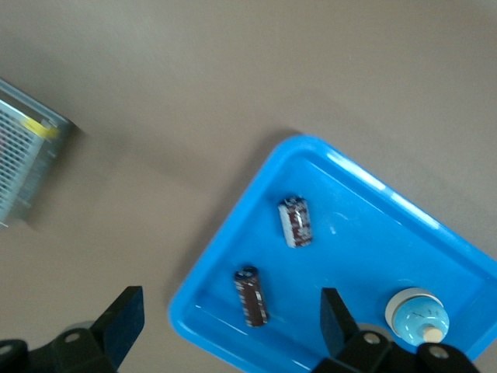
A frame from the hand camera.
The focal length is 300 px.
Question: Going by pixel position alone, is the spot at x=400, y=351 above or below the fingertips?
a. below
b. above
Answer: a

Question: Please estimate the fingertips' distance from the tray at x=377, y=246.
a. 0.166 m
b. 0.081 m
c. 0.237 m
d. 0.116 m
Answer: c

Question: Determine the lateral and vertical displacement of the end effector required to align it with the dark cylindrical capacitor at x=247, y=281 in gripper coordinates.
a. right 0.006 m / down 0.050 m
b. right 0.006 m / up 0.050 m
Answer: a

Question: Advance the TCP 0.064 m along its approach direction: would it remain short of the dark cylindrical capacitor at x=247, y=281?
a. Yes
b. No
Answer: a

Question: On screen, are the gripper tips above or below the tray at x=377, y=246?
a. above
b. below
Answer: b

